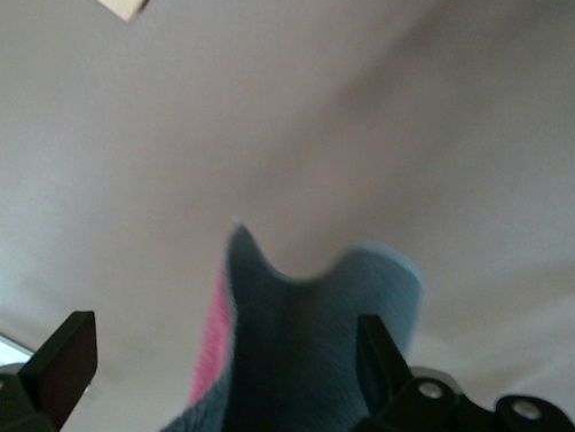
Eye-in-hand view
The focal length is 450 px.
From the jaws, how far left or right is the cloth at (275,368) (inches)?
right by 0.7 in
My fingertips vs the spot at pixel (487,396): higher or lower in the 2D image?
higher
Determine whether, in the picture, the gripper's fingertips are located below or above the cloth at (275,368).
above
